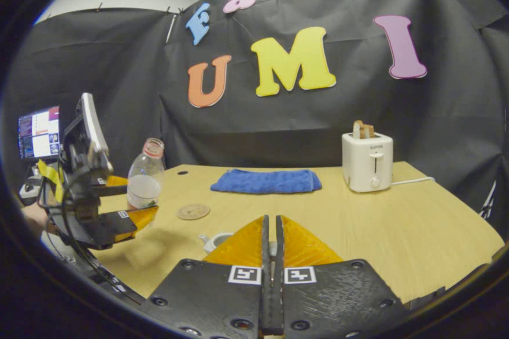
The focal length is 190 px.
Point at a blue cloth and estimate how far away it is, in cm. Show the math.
Location: (266, 181)
Edge pixels: (217, 181), (320, 182)
Size in pixels = sqrt((320 - 217)^2 + (182 - 181)^2) = 103 px
True size ≈ 35.6 cm
Distance from the camera = focal length * true size / size in pixels = 190 * 35.6 / 103 = 65.7 cm
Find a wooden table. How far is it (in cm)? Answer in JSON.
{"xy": [412, 235], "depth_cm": 24.9}
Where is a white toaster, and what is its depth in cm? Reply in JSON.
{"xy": [371, 161], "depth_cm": 45.8}
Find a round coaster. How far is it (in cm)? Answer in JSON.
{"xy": [194, 211], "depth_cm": 45.5}
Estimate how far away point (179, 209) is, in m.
0.46
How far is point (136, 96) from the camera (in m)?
1.10
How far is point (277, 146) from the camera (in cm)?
88.0
